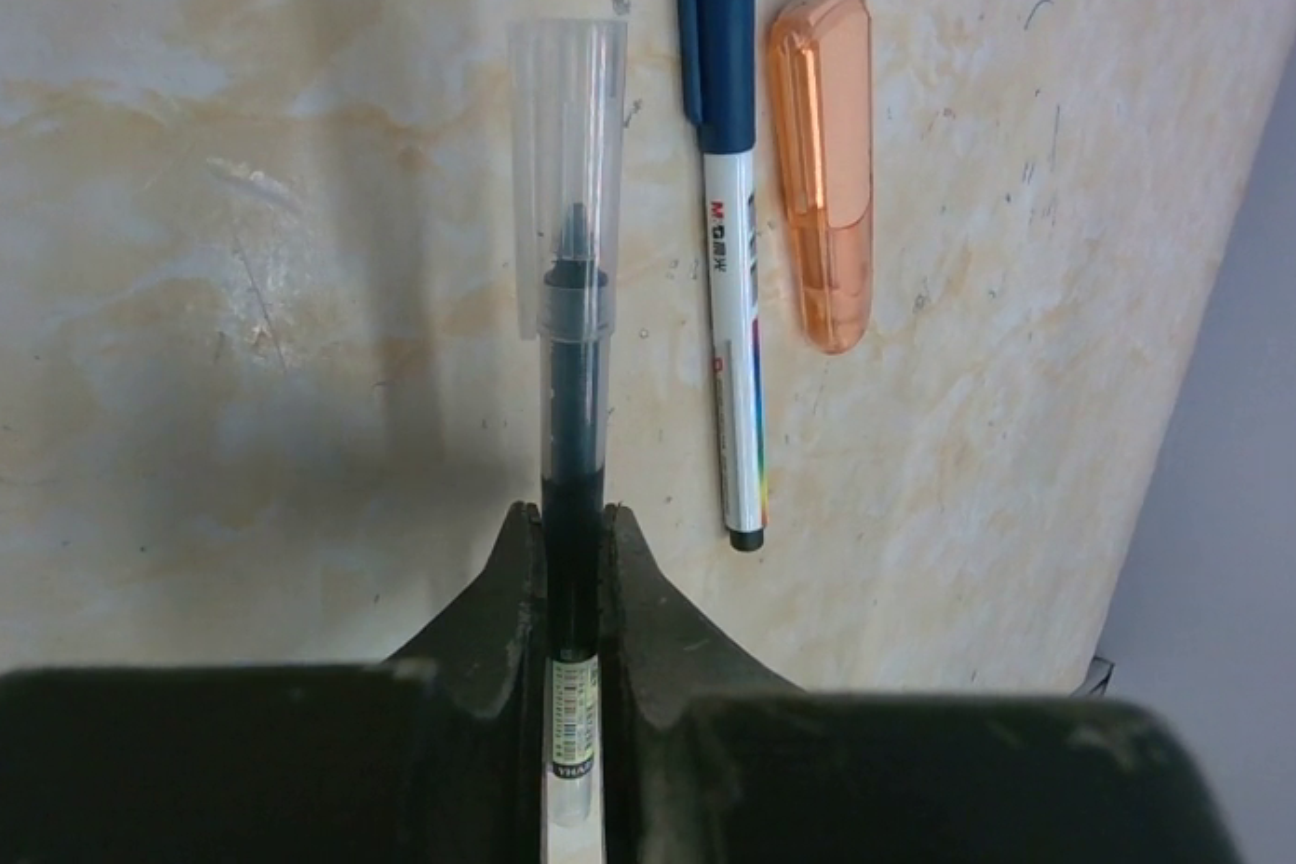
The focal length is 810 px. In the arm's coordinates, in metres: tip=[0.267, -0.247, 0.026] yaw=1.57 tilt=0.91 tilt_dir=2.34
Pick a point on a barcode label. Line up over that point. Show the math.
Barcode label: pixel (572, 675)
Where the gripper would land: (526, 501)
Error right in the image ≈ -0.016 m, ignoring height (the point only appears right of the landing spot because of the viewpoint)
Error up in the image ≈ -0.017 m
Image right, in the arm's axes = (cos(yaw), sin(yaw)) = (cos(1.57), sin(1.57)) = (0.001, 1.000)
Image up, in the arm's axes = (-sin(yaw), cos(yaw)) = (-1.000, 0.001)
Move = error right × image right + error up × image up = -0.016 × (0.001, 1.000) + (-0.017) × (-1.000, 0.001) = (0.017, -0.016) m
Goal = tip + move = (0.267, -0.247) + (0.017, -0.016) = (0.284, -0.263) m
Distance to move = √(0.017² + (-0.016)²) = 0.023 m
Lined up to begin with (within 0.02 m)? 0.023 ≥ 0.02, so no
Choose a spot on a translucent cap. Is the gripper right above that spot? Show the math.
Translucent cap: pixel (567, 54)
Where the gripper would land: (526, 501)
Error right in the image ≈ -0.019 m, ignoring height (the point only appears right of the landing spot because of the viewpoint)
Error up in the image ≈ 0.077 m
Image right, in the arm's axes = (cos(yaw), sin(yaw)) = (cos(1.57), sin(1.57)) = (0.001, 1.000)
Image up, in the arm's axes = (-sin(yaw), cos(yaw)) = (-1.000, 0.001)
Move = error right × image right + error up × image up = -0.019 × (0.001, 1.000) + 0.077 × (-1.000, 0.001) = (-0.077, -0.019) m
Goal = tip + move = (0.267, -0.247) + (-0.077, -0.019) = (0.190, -0.266) m
Distance to move = √((-0.077)² + (-0.019)²) = 0.079 m
Lined up (within 0.02 m)? 0.079 ≥ 0.02, so no
